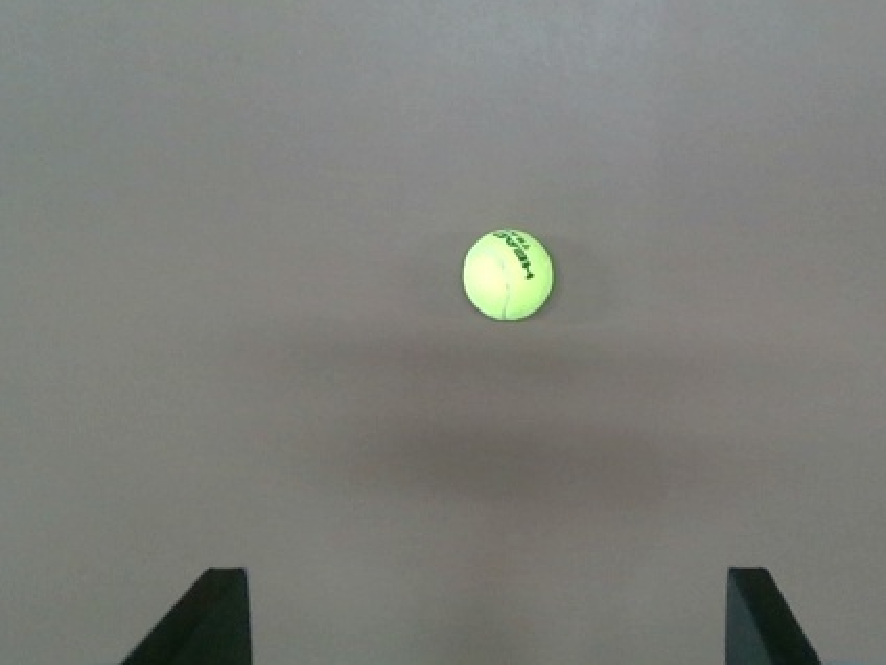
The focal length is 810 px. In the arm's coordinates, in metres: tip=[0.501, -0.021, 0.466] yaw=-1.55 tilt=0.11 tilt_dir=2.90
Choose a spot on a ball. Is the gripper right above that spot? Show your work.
Ball: pixel (508, 266)
Going straight down, the gripper lands at: (545, 235)
Error right in the image ≈ -0.025 m
Error up in the image ≈ -0.013 m
Image right, in the arm's axes = (cos(yaw), sin(yaw)) = (cos(-1.55), sin(-1.55)) = (0.021, -1.000)
Image up, in the arm's axes = (-sin(yaw), cos(yaw)) = (1.000, 0.021)
Move = error right × image right + error up × image up = -0.025 × (0.021, -1.000) + (-0.013) × (1.000, 0.021) = (-0.014, 0.025) m
Goal = tip + move = (0.501, -0.021) + (-0.014, 0.025) = (0.487, 0.004) m
Length of the move = √((-0.014)² + 0.025²) = 0.029 m
Lined up (within 0.02 m)? 0.029 ≥ 0.02, so no
